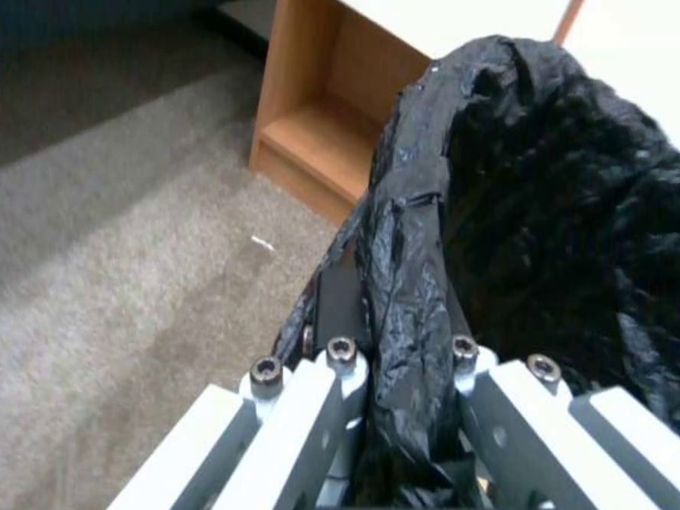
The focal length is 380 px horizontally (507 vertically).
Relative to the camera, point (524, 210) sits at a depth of 0.208 m.
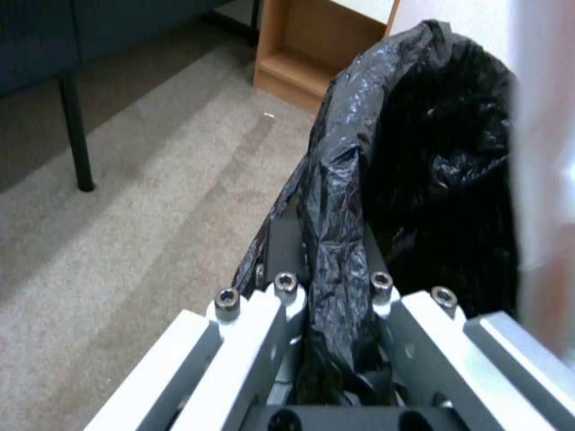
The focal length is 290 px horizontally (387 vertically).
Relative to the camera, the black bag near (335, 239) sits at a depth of 0.100 m.
